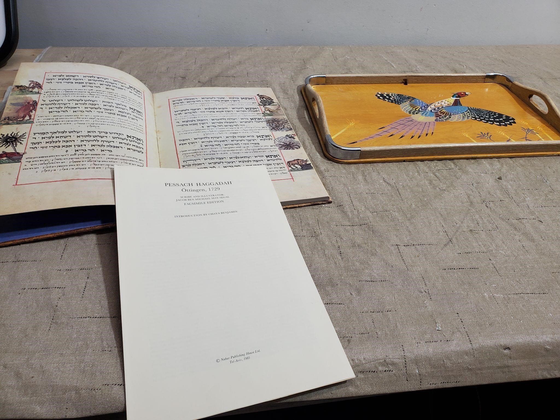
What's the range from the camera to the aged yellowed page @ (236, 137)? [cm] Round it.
77 cm

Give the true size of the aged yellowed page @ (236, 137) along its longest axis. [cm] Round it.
29 cm

